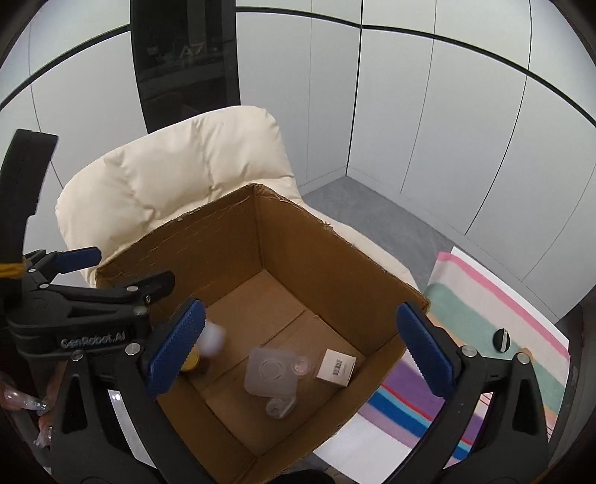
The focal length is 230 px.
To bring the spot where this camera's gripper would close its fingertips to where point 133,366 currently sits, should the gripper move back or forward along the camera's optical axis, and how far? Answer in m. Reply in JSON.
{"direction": "back", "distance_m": 0.077}

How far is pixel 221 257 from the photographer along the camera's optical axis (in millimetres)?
385

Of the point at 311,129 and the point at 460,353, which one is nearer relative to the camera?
the point at 460,353

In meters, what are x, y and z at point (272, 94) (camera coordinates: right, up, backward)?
(-0.111, 0.603, -0.839)

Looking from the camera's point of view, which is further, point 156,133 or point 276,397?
point 156,133

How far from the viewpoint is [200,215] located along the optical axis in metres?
0.303

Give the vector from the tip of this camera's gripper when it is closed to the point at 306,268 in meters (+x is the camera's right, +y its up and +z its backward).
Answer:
(0.010, -0.015, -0.224)

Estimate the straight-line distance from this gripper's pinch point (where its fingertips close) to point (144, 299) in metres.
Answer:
0.092

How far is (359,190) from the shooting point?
1423mm

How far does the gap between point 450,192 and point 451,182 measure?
0.055 m

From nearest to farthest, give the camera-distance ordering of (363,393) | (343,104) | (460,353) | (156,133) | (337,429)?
1. (460,353)
2. (337,429)
3. (363,393)
4. (156,133)
5. (343,104)

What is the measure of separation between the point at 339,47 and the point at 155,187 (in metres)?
1.114

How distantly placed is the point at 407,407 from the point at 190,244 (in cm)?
42.2

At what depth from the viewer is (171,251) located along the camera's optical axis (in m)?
0.298

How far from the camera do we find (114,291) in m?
0.092

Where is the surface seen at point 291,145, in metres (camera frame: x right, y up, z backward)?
(-0.039, 0.452, -1.089)

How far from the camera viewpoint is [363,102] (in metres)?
1.149

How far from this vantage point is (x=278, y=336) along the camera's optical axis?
382 mm

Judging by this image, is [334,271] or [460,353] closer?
[460,353]

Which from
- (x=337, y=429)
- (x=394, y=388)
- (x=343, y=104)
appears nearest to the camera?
(x=337, y=429)

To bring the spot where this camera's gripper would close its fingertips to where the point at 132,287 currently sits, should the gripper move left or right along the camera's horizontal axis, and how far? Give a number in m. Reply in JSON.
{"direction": "left", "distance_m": 0.094}

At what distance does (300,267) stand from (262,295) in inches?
4.99

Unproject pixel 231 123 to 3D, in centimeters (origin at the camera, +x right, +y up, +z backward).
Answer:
(-13.8, 23.2, -42.0)

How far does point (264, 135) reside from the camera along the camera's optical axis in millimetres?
443

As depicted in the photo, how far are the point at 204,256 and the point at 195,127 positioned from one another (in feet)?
0.865

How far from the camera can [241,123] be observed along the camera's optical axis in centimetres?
42.6

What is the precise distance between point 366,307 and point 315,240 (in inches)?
4.46
